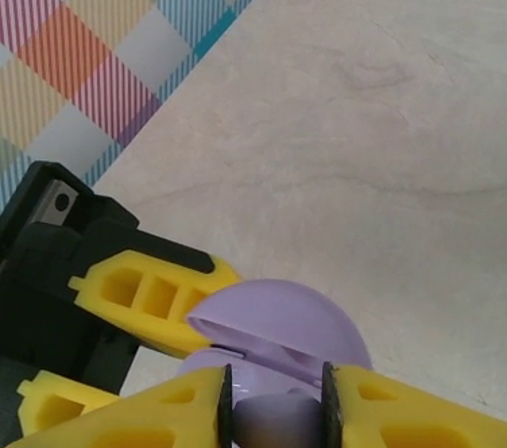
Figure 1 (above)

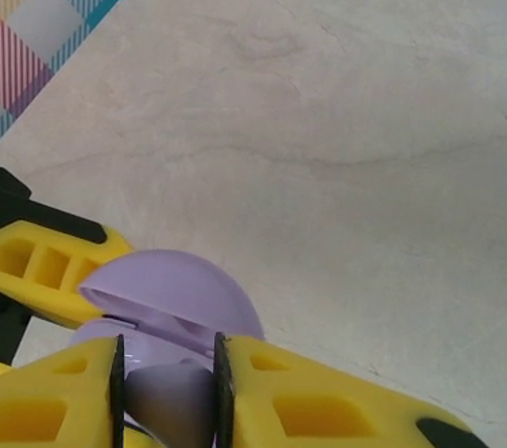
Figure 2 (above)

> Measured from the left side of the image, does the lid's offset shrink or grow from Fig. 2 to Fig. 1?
grow
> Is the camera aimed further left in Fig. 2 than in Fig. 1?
no
